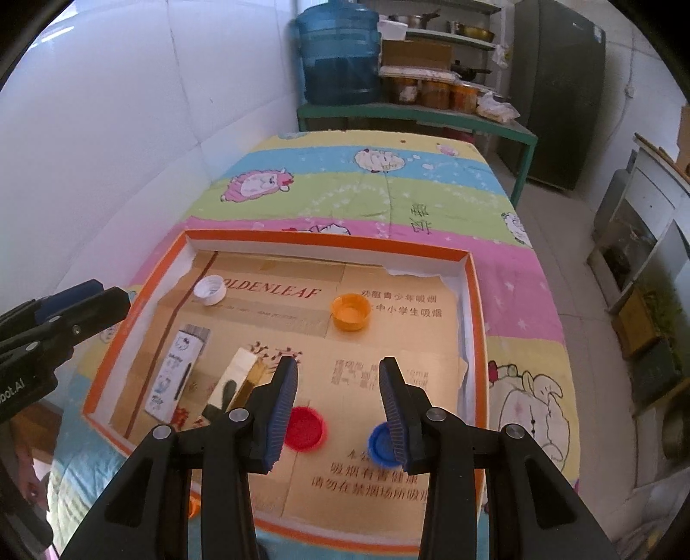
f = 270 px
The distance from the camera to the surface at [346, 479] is 13.9 cm.
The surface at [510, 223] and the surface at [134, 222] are 50.5 cm apart.
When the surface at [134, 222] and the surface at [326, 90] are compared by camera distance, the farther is the surface at [326, 90].
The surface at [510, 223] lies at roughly 29.1 cm from the camera.
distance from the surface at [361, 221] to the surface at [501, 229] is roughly 17.8 cm
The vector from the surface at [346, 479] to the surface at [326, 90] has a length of 95.3 cm.
